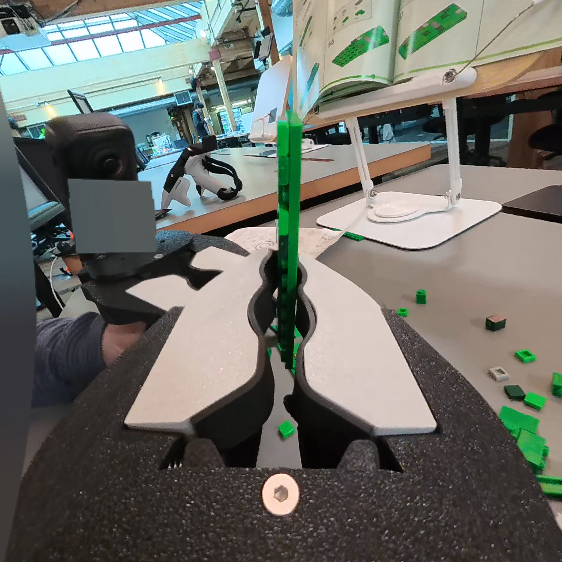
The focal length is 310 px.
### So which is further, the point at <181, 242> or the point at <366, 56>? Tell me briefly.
Looks like the point at <366, 56>.

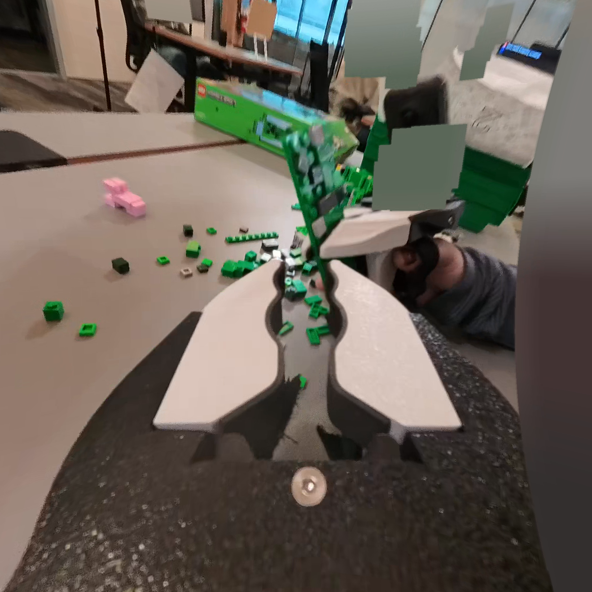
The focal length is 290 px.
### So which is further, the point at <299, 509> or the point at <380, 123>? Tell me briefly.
Looks like the point at <380, 123>.

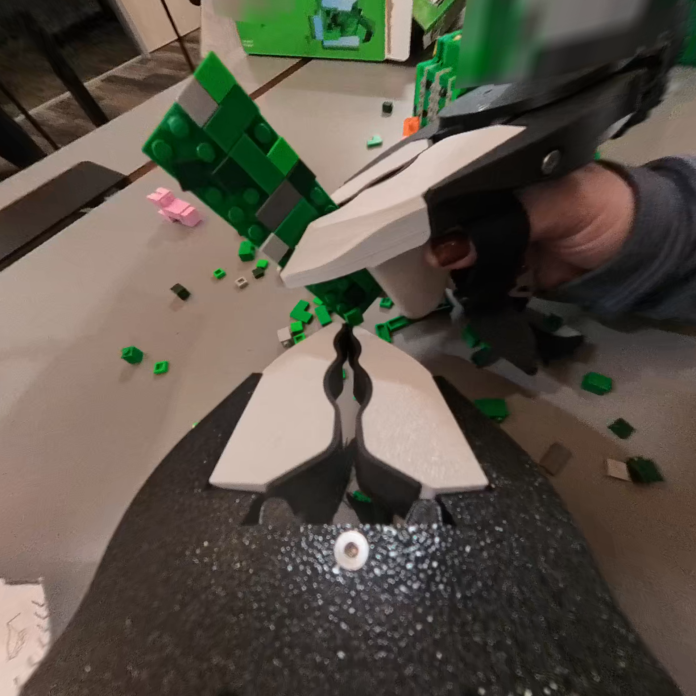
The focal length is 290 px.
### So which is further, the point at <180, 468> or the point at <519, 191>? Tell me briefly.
Looks like the point at <519, 191>.

